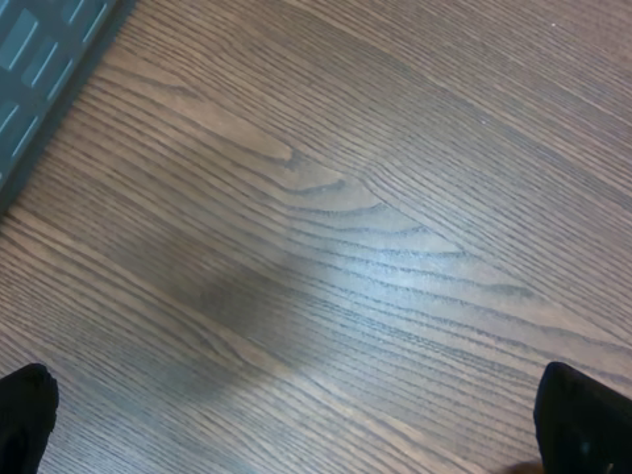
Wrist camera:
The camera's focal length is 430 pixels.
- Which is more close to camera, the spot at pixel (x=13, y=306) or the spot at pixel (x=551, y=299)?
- the spot at pixel (x=13, y=306)
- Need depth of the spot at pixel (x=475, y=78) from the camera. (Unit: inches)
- 12 in
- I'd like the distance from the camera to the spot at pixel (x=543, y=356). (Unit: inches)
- 12 in
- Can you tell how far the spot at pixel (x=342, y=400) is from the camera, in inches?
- 11 in
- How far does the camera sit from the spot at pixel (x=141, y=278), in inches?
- 11 in
